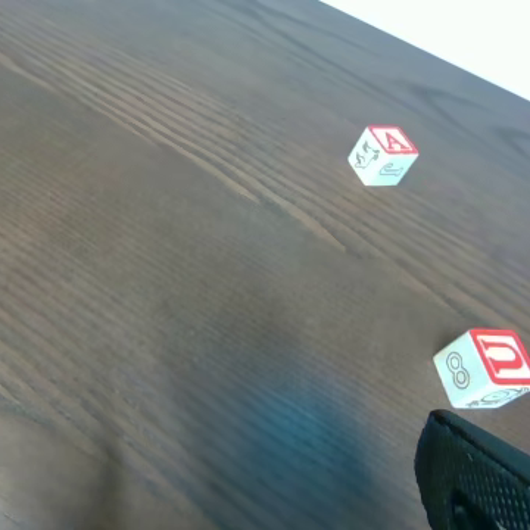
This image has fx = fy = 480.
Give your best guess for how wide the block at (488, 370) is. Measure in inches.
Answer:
1.7
